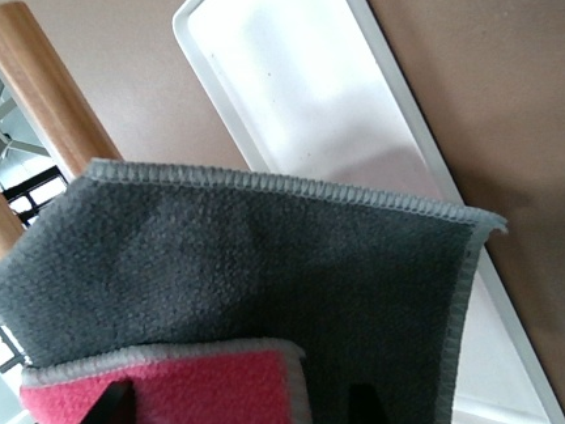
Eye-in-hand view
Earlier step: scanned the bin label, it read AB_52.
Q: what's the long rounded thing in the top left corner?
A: a wooden bar
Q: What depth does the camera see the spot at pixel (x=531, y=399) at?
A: 8.2 inches.
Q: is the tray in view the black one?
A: No, the tray in view is white.
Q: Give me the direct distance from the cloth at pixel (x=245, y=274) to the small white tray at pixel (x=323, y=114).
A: 3.6 inches.
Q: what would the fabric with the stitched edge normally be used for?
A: It's normally used for wiping or drying surfaces.
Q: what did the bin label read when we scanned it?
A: The bin label read AB_52.
